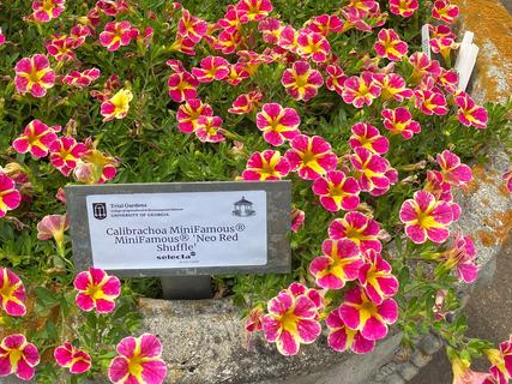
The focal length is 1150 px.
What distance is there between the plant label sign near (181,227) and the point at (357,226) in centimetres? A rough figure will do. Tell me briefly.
Just about 11 centimetres.
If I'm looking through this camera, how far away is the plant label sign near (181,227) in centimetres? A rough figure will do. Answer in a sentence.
It's about 68 centimetres away.
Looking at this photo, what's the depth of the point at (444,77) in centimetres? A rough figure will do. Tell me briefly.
Somewhere near 80 centimetres.
